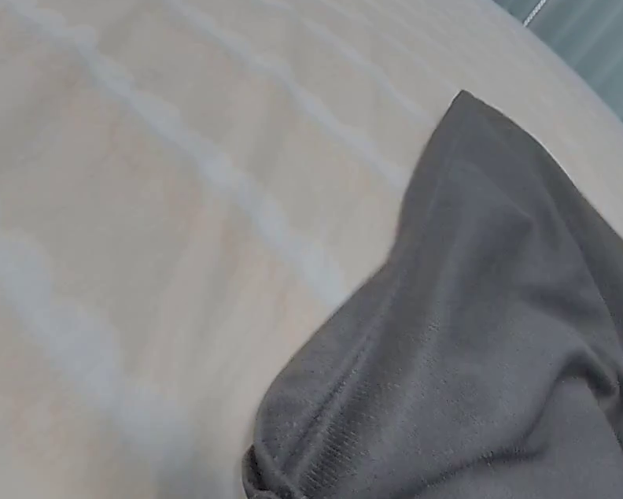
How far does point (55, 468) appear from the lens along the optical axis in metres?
0.067

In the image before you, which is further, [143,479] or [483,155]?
[483,155]

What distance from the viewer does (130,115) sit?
13.9cm

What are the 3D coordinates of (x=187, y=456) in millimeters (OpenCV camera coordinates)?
(-28, 46, 81)

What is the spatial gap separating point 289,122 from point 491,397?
0.448 feet

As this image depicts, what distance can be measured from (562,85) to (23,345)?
80.9 centimetres

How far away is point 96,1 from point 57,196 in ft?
0.460

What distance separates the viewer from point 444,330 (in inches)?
5.93

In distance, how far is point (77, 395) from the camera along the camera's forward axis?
0.078m

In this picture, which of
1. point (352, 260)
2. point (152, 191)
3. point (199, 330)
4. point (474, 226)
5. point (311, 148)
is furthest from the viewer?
point (474, 226)

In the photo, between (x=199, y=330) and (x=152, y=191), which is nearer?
(x=199, y=330)

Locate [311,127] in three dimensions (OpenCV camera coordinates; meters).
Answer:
(0.000, -0.054, 0.182)

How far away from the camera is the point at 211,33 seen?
200 millimetres

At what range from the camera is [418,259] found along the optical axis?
16.7 cm

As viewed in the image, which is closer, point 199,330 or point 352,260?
point 199,330

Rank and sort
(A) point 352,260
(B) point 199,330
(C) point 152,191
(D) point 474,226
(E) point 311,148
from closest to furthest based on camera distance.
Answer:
(B) point 199,330, (C) point 152,191, (A) point 352,260, (E) point 311,148, (D) point 474,226

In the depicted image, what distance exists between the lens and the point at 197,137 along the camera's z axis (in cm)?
14.6

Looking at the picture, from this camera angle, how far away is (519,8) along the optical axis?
3.954 feet

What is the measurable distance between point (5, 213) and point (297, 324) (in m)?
0.090

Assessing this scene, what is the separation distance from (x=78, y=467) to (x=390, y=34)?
0.352m

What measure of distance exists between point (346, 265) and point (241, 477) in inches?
3.07

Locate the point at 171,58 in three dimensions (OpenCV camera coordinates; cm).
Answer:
(-5.9, -8.7, 17.2)

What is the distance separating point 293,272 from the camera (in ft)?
0.419
